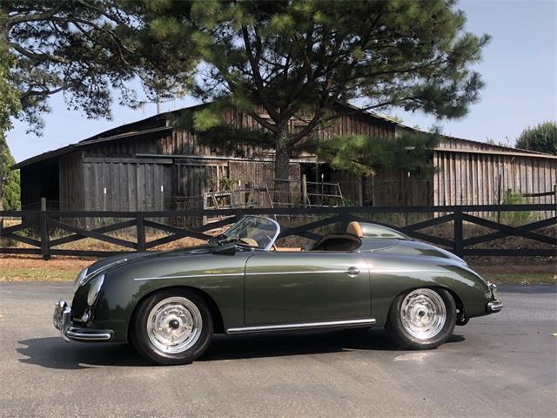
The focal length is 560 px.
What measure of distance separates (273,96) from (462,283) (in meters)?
12.6

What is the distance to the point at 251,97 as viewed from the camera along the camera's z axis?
672 inches

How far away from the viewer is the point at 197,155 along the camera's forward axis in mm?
22953

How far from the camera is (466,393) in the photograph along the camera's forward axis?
4422 mm

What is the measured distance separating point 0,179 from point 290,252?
15.8 metres

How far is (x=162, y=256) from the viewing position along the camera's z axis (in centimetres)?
539

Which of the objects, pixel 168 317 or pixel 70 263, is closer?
pixel 168 317

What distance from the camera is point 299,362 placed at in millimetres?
5297

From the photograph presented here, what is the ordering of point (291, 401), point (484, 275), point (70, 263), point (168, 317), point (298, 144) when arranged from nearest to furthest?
point (291, 401) → point (168, 317) → point (484, 275) → point (70, 263) → point (298, 144)

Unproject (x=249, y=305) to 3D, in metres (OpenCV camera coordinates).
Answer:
(-0.27, 0.89, 5.21)

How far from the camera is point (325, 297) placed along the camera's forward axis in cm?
540

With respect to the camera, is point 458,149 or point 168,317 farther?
point 458,149

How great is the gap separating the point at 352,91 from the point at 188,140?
25.2ft

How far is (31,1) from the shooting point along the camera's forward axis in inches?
730

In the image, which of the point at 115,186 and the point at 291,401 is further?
the point at 115,186

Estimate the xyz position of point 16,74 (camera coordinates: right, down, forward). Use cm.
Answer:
(-925, -475, 1997)

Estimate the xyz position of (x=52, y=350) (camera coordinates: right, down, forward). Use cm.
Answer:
(-232, 146, 581)

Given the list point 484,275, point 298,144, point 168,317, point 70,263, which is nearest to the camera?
point 168,317

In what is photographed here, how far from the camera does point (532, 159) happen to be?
25.5 meters

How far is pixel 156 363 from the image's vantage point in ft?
16.7

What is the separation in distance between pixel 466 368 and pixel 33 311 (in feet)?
20.0

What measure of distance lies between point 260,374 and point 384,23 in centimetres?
1244

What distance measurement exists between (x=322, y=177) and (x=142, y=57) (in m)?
8.35
